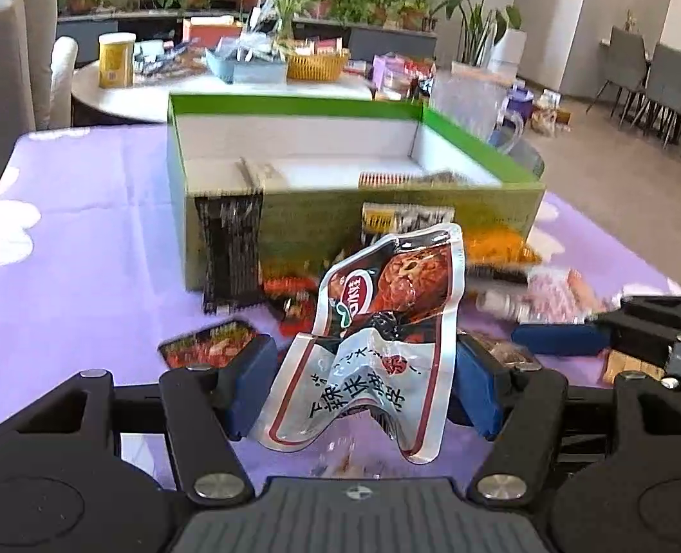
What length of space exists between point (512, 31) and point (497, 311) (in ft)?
10.788

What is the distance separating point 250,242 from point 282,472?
0.427 feet

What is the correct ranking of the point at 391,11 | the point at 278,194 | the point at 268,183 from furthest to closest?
the point at 391,11, the point at 268,183, the point at 278,194

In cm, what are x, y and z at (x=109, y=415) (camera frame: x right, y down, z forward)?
(-4.4, 2.7, 8.1)

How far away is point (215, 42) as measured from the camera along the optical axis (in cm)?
119.8

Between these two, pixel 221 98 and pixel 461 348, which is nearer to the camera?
pixel 461 348

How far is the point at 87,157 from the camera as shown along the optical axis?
16.23 inches

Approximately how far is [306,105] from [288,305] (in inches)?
10.25

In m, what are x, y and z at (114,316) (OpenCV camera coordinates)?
(-0.130, 0.025, 0.257)

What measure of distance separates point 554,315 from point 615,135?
392.2 cm

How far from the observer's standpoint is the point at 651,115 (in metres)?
3.615

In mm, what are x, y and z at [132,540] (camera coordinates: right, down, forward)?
(-26, 33, 49)

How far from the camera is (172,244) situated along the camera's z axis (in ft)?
1.066

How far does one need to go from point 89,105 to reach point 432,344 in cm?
93.5

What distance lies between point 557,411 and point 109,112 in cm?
93.4

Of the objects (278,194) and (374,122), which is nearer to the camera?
(278,194)

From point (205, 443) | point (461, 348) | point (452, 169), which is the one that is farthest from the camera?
point (452, 169)

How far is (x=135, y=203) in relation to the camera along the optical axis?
1.183ft

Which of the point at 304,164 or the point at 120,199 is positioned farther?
the point at 304,164

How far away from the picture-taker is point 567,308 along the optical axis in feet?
0.971

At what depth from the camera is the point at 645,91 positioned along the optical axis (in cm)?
322.9

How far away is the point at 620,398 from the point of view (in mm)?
81

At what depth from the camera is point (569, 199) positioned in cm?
202.2
